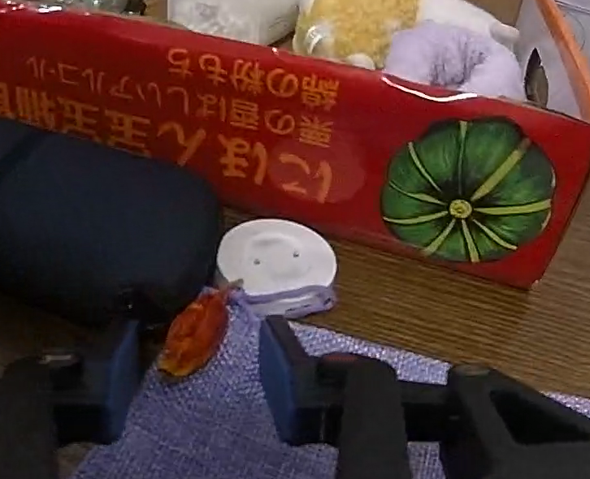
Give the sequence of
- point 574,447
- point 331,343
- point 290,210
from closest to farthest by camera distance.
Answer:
1. point 574,447
2. point 331,343
3. point 290,210

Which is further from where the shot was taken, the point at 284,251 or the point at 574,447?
the point at 284,251

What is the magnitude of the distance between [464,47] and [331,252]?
0.382 ft

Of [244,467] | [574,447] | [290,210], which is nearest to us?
[574,447]

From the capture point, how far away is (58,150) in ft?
0.612

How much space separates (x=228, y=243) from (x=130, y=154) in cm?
4.6

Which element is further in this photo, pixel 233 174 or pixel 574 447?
pixel 233 174

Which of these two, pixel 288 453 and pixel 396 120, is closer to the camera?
pixel 288 453

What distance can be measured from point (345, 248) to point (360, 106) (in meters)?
0.056

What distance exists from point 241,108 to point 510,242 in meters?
0.102

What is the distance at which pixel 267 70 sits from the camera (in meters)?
0.183

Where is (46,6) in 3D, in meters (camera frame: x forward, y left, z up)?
(0.188, 0.086, 0.082)

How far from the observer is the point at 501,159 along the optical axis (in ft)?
0.598

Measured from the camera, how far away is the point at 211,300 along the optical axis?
168mm

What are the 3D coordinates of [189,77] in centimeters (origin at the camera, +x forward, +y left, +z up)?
(19.1, 3.4, 5.3)

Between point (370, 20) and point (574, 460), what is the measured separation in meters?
0.262

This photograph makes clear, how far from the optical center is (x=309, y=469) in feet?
0.469

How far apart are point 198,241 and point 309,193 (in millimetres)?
49

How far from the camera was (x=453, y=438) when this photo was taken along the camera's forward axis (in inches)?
3.35

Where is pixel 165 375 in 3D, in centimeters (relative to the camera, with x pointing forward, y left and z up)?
(15.5, 3.4, -3.7)

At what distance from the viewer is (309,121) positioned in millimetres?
191

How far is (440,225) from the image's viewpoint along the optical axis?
202mm

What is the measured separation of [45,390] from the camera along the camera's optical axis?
0.263 feet
